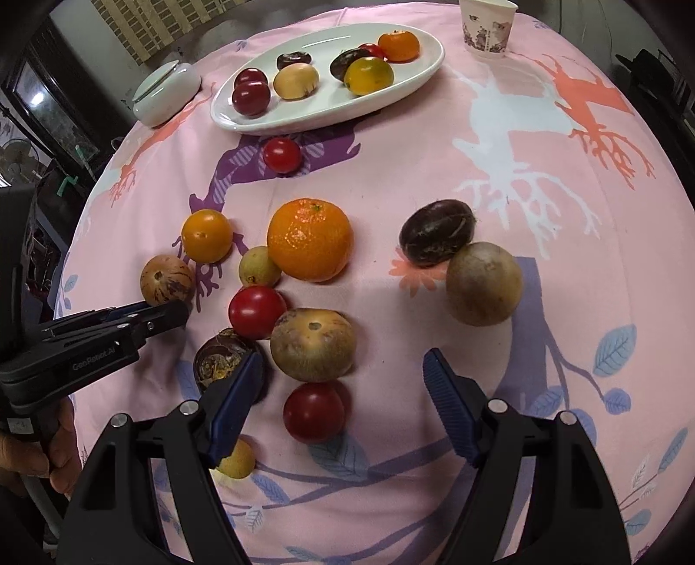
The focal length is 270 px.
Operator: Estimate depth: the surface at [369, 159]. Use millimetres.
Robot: I'd estimate 178 millimetres.
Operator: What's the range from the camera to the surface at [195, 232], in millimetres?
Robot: Approximately 159 millimetres.
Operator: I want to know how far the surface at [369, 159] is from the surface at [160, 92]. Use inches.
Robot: 15.9 inches
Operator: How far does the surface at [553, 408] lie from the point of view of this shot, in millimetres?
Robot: Approximately 100 millimetres.
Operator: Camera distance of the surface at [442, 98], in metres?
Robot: Maybe 0.184 metres.
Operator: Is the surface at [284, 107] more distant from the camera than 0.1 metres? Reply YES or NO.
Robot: YES.
